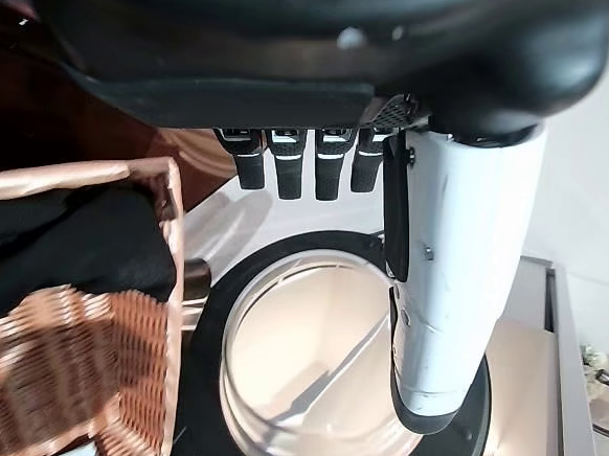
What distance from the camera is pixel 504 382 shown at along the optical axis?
87.6cm

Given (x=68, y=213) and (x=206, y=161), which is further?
(x=206, y=161)

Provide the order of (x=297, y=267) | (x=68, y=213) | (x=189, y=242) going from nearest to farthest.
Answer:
1. (x=68, y=213)
2. (x=297, y=267)
3. (x=189, y=242)

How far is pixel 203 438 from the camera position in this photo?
1.391 ft

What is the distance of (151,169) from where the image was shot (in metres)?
0.223

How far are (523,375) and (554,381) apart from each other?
0.225 metres

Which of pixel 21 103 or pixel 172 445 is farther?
pixel 172 445

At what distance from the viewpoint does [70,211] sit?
19.8 cm

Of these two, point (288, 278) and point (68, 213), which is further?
point (288, 278)

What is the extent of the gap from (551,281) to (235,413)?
1191mm

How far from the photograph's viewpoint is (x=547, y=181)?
1.242 meters

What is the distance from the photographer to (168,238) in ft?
0.799

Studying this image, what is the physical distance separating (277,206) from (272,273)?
0.479 m

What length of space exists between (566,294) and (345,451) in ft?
3.284

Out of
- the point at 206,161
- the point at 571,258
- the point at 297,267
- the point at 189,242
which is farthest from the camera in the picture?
the point at 571,258

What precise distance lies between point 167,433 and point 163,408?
51 millimetres

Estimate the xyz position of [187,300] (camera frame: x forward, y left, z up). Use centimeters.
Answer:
(42.4, 14.4, -9.0)

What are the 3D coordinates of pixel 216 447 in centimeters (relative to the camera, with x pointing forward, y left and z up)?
(41.6, 10.6, -26.4)

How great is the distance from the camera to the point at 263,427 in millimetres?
395

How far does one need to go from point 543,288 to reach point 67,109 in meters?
1.346

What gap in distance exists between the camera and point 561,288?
42.06 inches

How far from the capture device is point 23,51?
0.198 m

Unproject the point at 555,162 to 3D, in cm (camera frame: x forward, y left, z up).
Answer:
(120.7, -91.9, 24.0)
